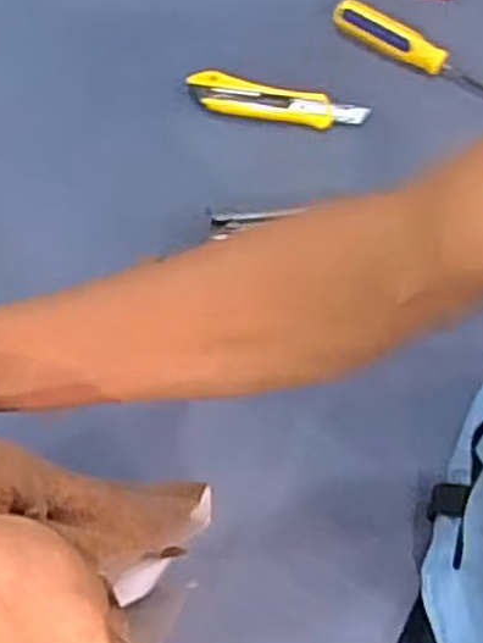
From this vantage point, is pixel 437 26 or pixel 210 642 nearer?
pixel 210 642

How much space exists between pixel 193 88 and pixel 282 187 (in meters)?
0.127

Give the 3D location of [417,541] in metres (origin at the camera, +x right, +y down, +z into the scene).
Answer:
(0.143, 0.176, 0.697)

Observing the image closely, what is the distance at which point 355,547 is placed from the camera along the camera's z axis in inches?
27.29

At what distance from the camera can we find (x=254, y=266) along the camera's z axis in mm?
363

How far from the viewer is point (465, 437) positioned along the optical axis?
65.0cm

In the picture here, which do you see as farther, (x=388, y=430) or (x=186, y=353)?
(x=388, y=430)

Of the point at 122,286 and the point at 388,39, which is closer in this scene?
the point at 122,286

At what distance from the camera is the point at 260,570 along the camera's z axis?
0.681m

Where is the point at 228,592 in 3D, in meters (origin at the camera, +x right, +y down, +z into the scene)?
(-0.010, 0.209, 0.674)

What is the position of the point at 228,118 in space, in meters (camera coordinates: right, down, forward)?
(-0.012, -0.193, 0.778)

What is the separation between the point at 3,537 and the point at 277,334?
0.153m

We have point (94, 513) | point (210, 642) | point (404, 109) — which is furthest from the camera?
point (404, 109)

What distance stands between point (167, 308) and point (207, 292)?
1.9 centimetres

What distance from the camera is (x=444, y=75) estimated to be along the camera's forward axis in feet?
2.515

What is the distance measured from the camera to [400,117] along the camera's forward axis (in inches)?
30.06

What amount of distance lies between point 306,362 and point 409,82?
1.514ft

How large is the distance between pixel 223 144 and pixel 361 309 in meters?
0.439

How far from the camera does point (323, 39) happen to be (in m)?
0.779

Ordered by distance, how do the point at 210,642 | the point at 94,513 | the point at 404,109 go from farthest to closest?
1. the point at 404,109
2. the point at 210,642
3. the point at 94,513

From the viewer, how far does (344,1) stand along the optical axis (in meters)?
0.773

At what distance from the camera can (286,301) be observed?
369 mm

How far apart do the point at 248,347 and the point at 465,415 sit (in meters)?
0.359
